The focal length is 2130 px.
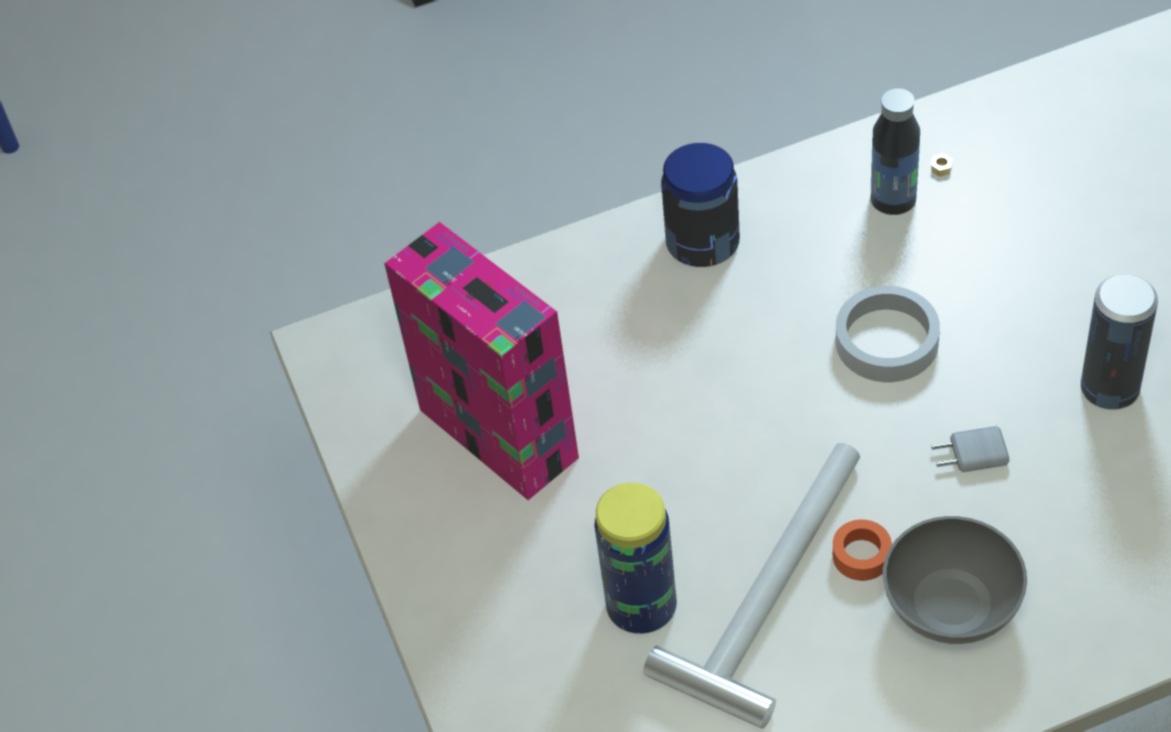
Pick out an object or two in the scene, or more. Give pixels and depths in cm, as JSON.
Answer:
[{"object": "jar", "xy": [700, 205], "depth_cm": 198.4}, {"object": "bowl", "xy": [954, 579], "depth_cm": 181.6}]

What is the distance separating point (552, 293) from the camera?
6.736ft

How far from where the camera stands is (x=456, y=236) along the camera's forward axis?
1823mm

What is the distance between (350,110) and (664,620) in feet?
5.638

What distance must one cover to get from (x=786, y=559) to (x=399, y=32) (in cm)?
183.6

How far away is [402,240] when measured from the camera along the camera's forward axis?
3173 mm

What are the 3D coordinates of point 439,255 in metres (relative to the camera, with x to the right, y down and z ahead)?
(-0.124, -0.094, 1.812)

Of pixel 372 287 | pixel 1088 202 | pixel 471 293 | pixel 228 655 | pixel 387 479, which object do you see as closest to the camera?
pixel 471 293

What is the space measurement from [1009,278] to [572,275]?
41.6cm

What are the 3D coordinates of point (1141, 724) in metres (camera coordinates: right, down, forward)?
(0.675, 0.435, 2.591)

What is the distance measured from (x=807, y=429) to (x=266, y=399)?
1261 mm

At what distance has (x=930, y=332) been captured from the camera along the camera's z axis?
195.5 cm

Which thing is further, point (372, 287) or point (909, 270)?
point (372, 287)

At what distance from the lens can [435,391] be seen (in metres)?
1.912

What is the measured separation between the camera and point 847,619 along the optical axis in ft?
5.925

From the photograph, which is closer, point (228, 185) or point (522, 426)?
point (522, 426)

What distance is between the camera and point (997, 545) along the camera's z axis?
5.905ft

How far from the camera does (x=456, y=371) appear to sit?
1840mm
